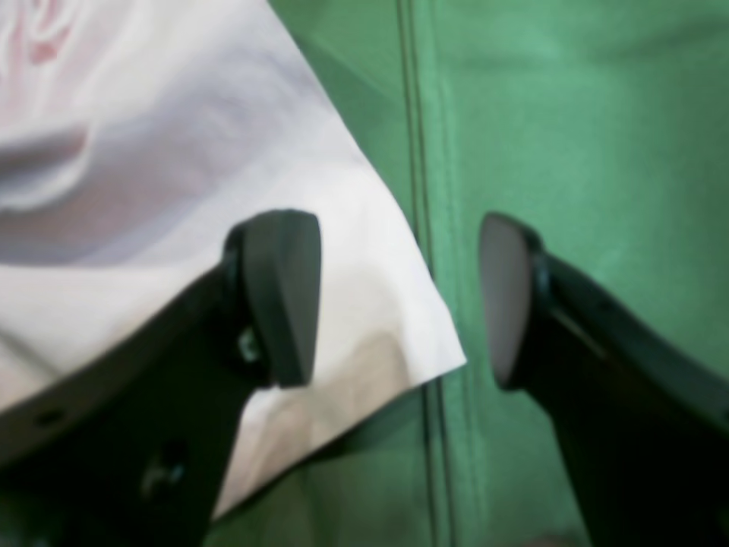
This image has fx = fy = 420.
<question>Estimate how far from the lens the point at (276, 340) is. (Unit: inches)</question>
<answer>3.5 in</answer>
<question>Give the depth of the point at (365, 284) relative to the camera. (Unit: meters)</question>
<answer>0.174 m</answer>
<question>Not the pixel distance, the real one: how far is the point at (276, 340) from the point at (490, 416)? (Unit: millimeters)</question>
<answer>107 mm</answer>
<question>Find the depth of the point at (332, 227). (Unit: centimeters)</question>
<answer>18.0 cm</answer>
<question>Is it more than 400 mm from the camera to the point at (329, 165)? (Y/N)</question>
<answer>N</answer>
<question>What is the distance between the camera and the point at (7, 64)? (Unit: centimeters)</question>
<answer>20.6 cm</answer>
